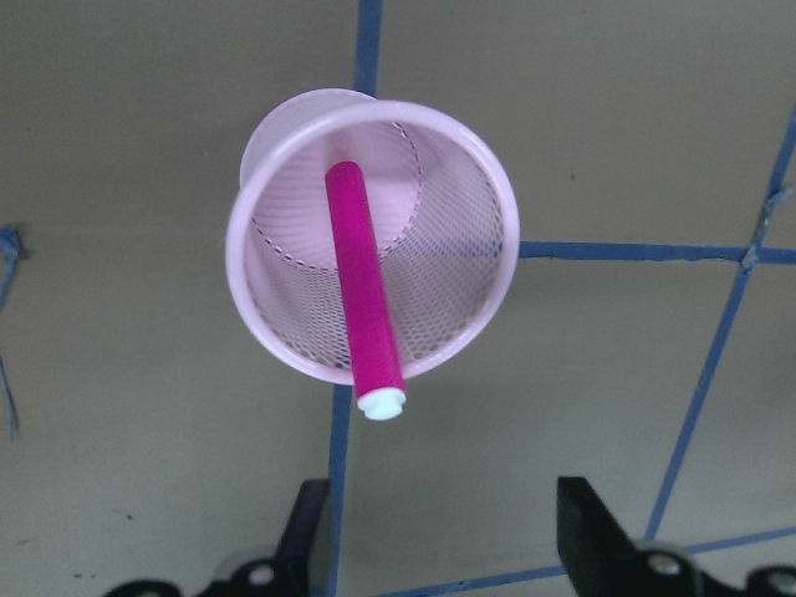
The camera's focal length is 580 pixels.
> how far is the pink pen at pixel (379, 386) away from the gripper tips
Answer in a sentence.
Distance is 4.0 cm.
